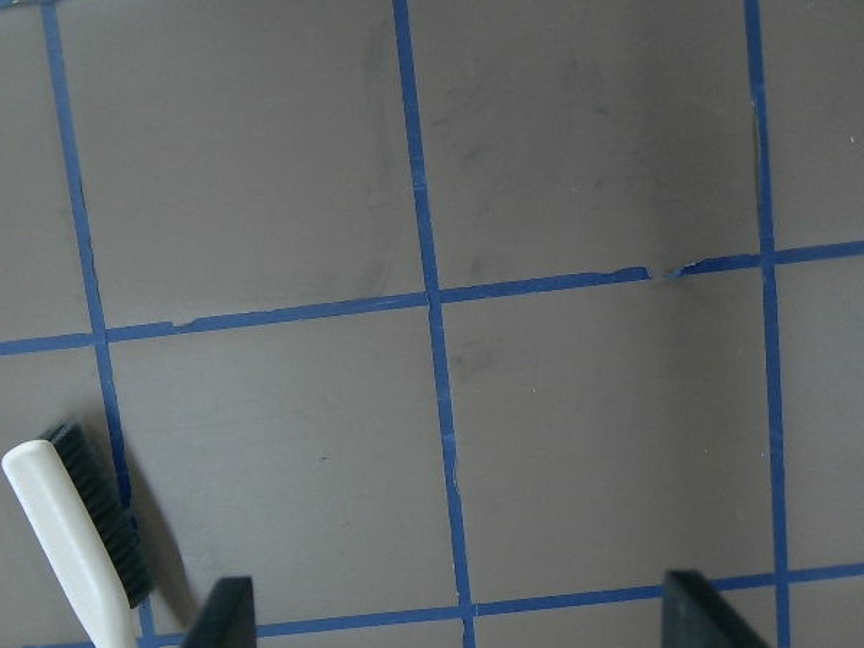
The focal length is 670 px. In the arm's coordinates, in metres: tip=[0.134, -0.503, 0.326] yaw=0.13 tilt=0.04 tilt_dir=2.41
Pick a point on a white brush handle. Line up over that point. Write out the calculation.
White brush handle: pixel (54, 508)
Spot straight below the gripper: (436, 398)
Gap right in the picture ≈ -0.255 m
Gap up in the picture ≈ -0.063 m
Picture right, in the arm's axes = (cos(yaw), sin(yaw)) = (cos(0.13), sin(0.13)) = (0.992, 0.130)
Picture up, in the arm's axes = (-sin(yaw), cos(yaw)) = (-0.130, 0.992)
Move = gap right × picture right + gap up × picture up = -0.255 × (0.992, 0.130) + (-0.063) × (-0.130, 0.992) = (-0.245, -0.096) m
Target = tip + move = (0.134, -0.503) + (-0.245, -0.096) = (-0.111, -0.599) m
Length of the move = √((-0.245)² + (-0.096)²) = 0.263 m
Already lined up (within 0.02 m)? 0.263 ≥ 0.02, so no
